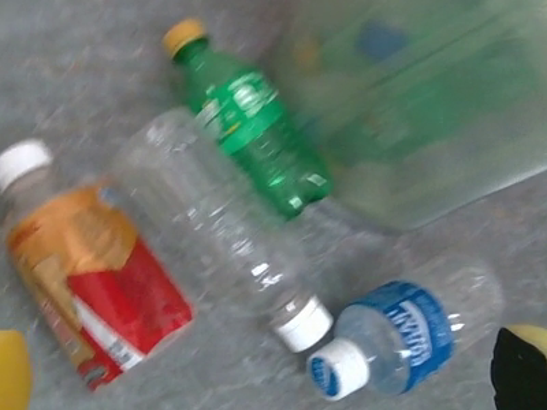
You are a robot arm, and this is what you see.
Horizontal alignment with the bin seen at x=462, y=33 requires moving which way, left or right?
The bin seen at x=462, y=33? right.
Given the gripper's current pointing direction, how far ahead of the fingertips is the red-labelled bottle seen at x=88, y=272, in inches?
Something like 5.4 inches.
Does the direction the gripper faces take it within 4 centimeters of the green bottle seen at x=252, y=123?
no
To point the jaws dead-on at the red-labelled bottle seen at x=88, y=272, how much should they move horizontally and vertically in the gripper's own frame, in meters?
The sideways and vertical offset from the gripper's axis to the red-labelled bottle seen at x=88, y=272 is 0.081 meters to the left and 0.089 meters down.
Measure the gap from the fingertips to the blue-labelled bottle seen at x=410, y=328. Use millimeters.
262 millimeters in a straight line.
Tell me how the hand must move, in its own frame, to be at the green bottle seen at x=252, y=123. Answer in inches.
The TCP reaches the green bottle seen at x=252, y=123 after a tool-frame translation of 0.2 inches to the left, 2.5 inches down and 10.3 inches forward.
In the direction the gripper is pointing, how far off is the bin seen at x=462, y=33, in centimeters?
It's 21.0 centimeters.
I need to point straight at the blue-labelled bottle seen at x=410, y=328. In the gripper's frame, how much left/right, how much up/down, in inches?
It's 3.7 inches to the right and 6.5 inches down in the gripper's frame.
